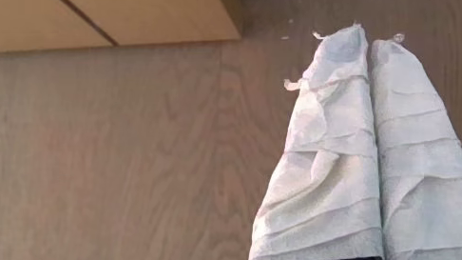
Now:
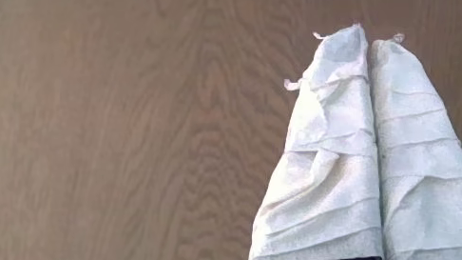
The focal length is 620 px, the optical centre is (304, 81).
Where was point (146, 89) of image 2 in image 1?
[161, 198]
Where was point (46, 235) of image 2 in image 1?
out of view
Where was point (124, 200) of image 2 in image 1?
out of view
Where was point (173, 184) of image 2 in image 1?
out of view
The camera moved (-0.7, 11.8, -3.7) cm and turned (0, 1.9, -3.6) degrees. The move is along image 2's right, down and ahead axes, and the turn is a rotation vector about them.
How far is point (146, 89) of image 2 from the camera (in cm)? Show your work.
Same point in image 1: (161, 198)
Lens distortion: small
With the camera's turn undone = (161, 198) rotated by (0, -1.9, 3.6) degrees = (132, 189)
Shift in y = 189 − 89 = 100 px
Pixels from centre = 189 − 81 = 108 px
Depth = (focal length × move down − pixels from centre × move ahead) / shift = (620 × 11.8 − 108 × (-3.7)) / 100 = (7316 − (-399.6)) / 100 = 7715.6 / 100 = 77.2 cm
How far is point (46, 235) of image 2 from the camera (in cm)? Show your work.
Same point in image 1: out of view, so can't triangulate
Depth by eye ≈ 72.5 cm
